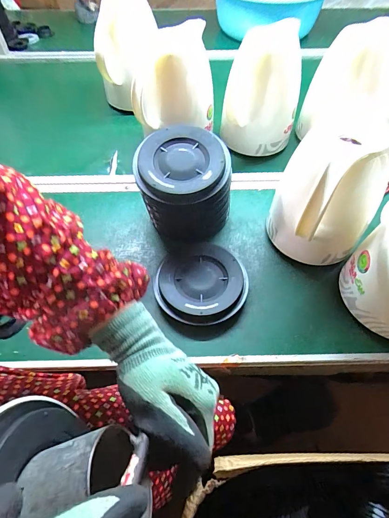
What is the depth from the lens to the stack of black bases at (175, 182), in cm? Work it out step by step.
Edges: (181, 125), (181, 240)
Real size across the line of sight ≈ 19.0 cm
Apparent size = 240 - 125 = 115 px
Focal length ≈ 320 px
Depth = focal length × real size / apparent size = 320 × 19.0 / 115 = 52.9 cm
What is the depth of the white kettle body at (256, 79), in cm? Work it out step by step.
Edges: (278, 20), (255, 157)
Real size across the line of sight ≈ 27.4 cm
Apparent size = √((278 - 255)² + (157 - 20)²) = 139 px
Depth = focal length × real size / apparent size = 320 × 27.4 / 139 = 63.1 cm
